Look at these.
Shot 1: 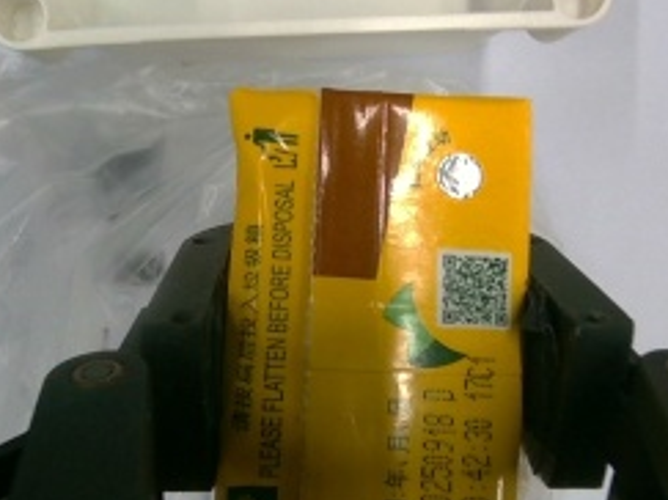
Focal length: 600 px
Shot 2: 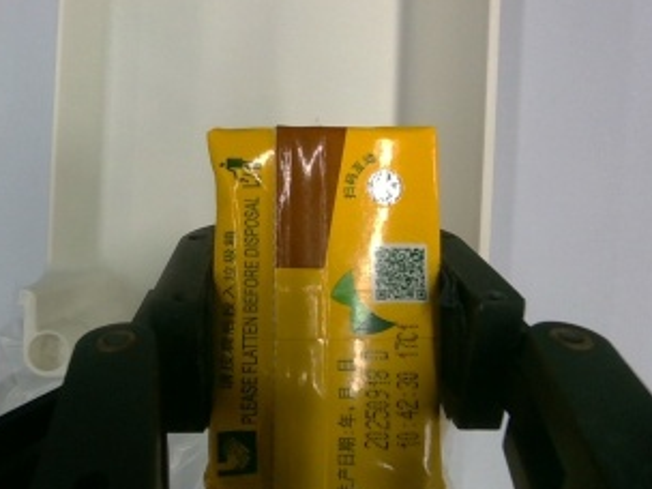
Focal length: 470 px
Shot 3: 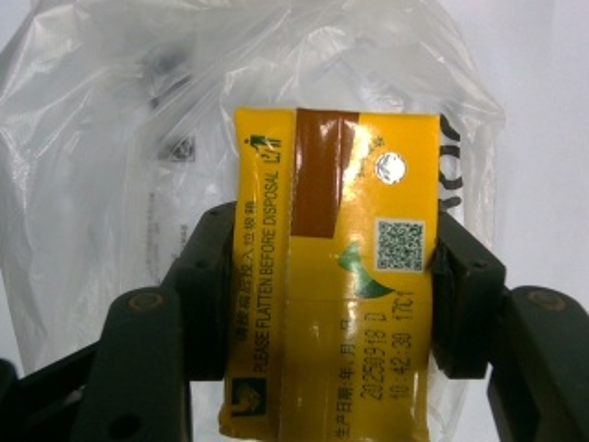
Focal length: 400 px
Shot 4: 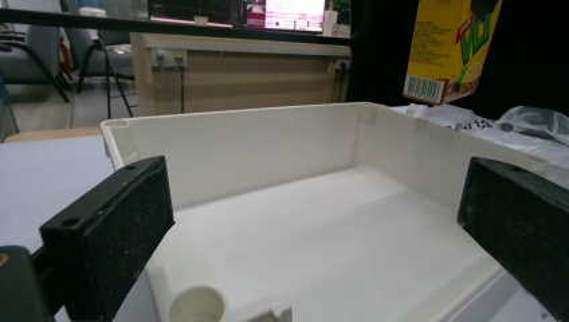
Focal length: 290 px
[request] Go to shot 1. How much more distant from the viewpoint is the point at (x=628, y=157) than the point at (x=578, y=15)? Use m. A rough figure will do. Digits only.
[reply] 0.08
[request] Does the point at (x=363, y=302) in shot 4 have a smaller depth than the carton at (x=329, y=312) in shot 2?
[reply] No.
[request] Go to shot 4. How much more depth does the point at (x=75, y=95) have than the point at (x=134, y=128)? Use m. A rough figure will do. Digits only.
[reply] 2.50
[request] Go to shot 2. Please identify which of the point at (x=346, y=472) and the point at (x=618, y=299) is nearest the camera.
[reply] point at (x=346, y=472)
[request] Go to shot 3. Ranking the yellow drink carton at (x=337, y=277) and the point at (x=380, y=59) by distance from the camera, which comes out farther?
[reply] point at (x=380, y=59)
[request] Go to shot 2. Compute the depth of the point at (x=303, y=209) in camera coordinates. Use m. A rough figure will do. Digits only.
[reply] 0.08
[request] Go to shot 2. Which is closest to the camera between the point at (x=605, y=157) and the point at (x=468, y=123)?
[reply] point at (x=468, y=123)
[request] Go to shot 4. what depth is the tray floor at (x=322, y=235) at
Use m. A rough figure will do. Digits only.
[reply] 0.25
